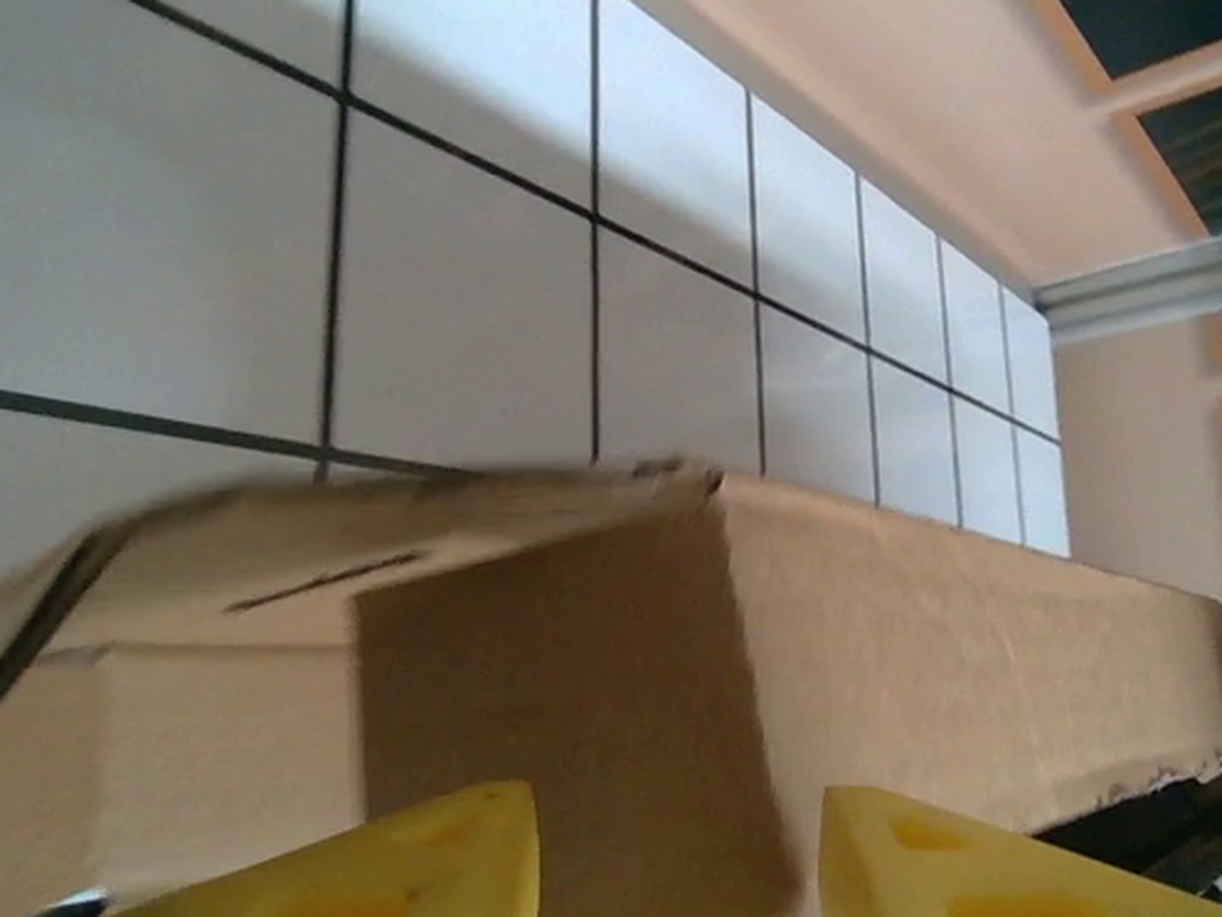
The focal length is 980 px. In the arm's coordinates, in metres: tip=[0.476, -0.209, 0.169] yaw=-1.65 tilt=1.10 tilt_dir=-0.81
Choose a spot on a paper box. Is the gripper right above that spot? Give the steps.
Paper box: at (964, 669)
Going straight down, the gripper lands at: (23, 783)
Offset right in the picture: about 0.071 m
Offset up in the picture: about 0.020 m
Picture right, in the arm's axes = (cos(yaw), sin(yaw)) = (cos(-1.65), sin(-1.65)) = (-0.079, -0.997)
Picture up, in the arm's axes = (-sin(yaw), cos(yaw)) = (0.997, -0.079)
Move = offset right * picture right + offset up * picture up = 0.071 * (-0.079, -0.997) + 0.020 * (0.997, -0.079) = (0.014, -0.072) m
Goal = tip + move = (0.476, -0.209) + (0.014, -0.072) = (0.490, -0.281) m
Length of the move = sqrt(0.014^2 + (-0.072)^2) = 0.073 m
Lined up (within 0.02 m)? 0.073 >= 0.02, so no
